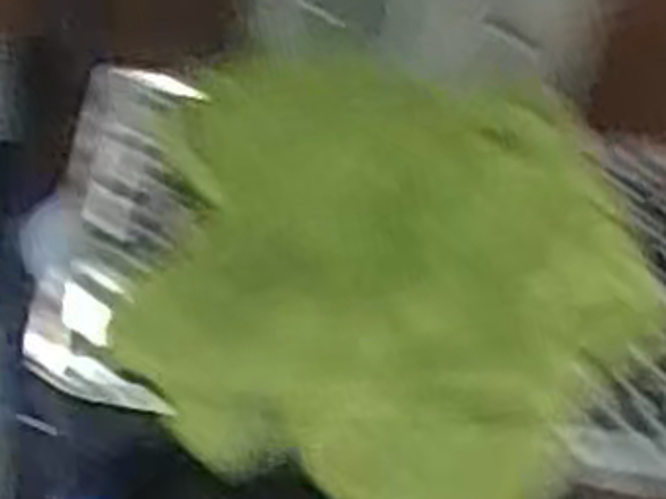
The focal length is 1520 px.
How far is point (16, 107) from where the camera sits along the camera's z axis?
35.55 inches

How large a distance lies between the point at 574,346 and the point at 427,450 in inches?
2.56

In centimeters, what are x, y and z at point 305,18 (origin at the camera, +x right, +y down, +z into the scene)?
(-1.1, -9.1, 59.6)

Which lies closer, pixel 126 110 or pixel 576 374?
pixel 576 374

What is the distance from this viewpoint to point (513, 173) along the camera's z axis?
0.54 m

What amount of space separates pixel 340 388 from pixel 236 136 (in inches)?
4.32

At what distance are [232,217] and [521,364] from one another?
4.39 inches

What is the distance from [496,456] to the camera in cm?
49.7

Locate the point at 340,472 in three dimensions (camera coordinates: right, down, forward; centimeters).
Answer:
(0.2, 7.2, 49.4)

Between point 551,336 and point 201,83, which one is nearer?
point 551,336

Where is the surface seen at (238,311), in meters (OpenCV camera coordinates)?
(-0.031, 0.020, 0.492)

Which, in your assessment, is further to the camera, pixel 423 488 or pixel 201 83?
pixel 201 83

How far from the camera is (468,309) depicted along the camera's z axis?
51.0 centimetres

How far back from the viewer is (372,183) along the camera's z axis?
0.52 m

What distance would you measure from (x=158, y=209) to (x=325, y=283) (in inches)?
3.28

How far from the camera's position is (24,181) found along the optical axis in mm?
913

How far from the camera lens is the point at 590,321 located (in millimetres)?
521

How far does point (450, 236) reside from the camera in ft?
1.70

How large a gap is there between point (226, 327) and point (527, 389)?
0.10 metres

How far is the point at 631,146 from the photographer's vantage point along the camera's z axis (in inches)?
23.53

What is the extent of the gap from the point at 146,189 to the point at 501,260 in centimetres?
13.4
